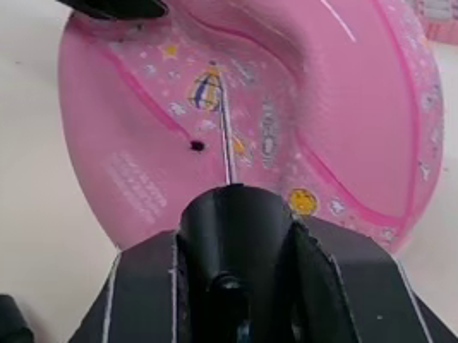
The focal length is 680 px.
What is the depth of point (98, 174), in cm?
29.0
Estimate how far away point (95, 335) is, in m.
0.07
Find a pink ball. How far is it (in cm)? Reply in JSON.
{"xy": [280, 28], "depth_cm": 24.8}
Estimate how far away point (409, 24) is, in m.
0.24
